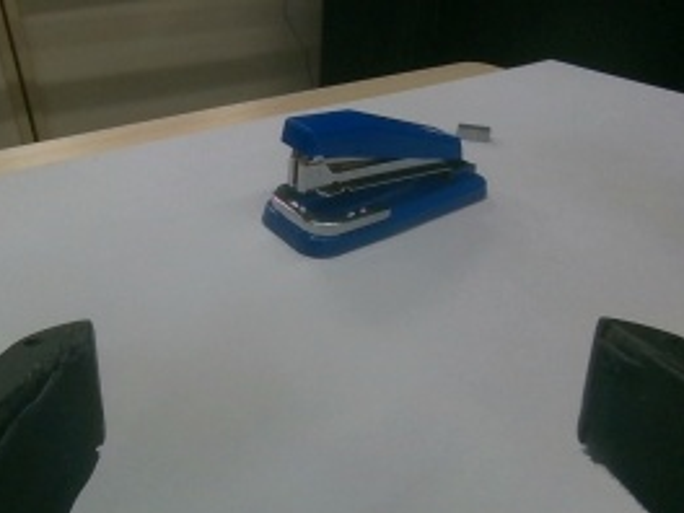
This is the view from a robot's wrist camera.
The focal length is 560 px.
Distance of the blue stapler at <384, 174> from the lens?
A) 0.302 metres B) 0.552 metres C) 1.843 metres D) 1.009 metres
A)
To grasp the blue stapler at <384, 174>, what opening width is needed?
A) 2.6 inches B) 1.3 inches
A)
